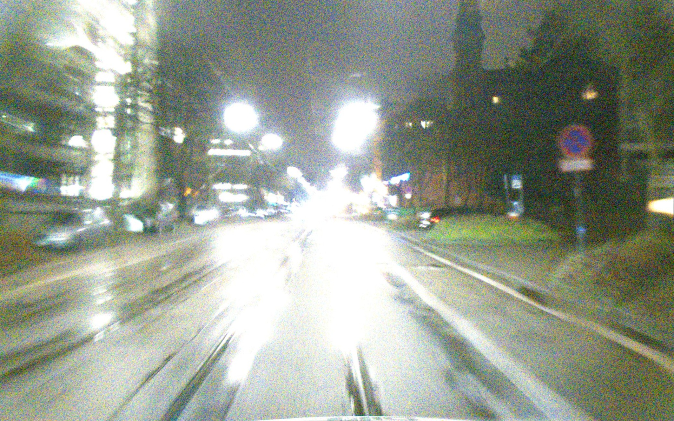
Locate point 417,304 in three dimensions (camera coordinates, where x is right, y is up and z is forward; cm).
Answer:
(119, -147, 892)

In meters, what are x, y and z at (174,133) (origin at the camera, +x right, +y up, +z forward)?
(-9.78, 4.09, 33.03)

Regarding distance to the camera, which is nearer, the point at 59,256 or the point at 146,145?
the point at 59,256

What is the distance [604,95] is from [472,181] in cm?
6076

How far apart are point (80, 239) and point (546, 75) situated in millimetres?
15219

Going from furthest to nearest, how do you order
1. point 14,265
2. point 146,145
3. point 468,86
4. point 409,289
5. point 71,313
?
point 468,86 → point 146,145 → point 14,265 → point 409,289 → point 71,313

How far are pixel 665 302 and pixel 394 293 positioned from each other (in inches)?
172

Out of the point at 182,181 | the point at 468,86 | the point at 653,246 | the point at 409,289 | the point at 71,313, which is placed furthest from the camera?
the point at 468,86

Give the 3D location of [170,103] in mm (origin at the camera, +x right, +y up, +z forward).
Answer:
(-9970, 5705, 32776)

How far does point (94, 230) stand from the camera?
67.0 ft

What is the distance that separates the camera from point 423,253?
17989mm

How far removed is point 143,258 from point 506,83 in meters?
28.4

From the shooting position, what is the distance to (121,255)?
18.2 meters

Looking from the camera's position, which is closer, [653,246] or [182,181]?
[653,246]

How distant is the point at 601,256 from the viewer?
10252mm

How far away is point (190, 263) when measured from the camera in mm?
14488

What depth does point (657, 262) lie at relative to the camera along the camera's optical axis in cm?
1158

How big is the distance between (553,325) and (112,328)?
566 cm

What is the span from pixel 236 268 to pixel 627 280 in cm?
851

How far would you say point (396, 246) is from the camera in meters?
21.9

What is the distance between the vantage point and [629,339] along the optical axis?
6.90 metres

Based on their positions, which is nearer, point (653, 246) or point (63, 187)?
point (653, 246)

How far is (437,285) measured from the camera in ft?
36.2
